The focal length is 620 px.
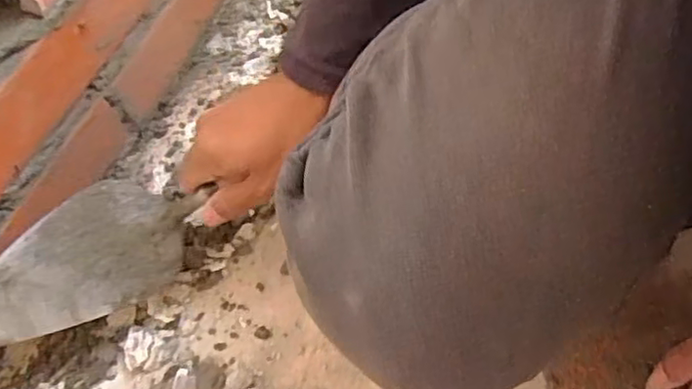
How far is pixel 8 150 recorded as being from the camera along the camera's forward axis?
1.572ft

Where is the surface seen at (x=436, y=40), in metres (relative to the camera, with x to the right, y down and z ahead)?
(0.038, -0.064, 0.255)

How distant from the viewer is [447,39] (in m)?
0.252

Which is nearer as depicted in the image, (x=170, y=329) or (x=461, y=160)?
(x=461, y=160)

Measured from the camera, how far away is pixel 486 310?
0.215m

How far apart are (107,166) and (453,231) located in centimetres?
44.5

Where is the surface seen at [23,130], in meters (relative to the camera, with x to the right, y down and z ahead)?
(-0.230, -0.046, 0.488)

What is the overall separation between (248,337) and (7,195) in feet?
0.658

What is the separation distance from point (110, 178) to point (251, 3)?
0.755 ft

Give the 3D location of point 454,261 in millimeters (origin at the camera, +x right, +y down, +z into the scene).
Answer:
(38, 24, 215)

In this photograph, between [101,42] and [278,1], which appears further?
[278,1]

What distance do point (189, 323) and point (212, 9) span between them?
0.340m

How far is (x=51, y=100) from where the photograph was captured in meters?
0.509

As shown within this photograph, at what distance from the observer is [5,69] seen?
46.6 centimetres

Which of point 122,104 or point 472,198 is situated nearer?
point 472,198

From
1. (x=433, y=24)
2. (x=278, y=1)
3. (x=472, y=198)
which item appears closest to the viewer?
(x=472, y=198)

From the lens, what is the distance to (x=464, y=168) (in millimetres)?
221

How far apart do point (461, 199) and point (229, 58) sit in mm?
460

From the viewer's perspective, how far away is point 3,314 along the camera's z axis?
0.438 metres

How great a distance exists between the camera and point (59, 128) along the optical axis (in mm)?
527

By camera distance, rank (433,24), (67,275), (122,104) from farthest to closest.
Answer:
(122,104) → (67,275) → (433,24)

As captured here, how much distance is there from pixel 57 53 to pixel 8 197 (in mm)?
112

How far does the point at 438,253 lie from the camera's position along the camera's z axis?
0.216 meters
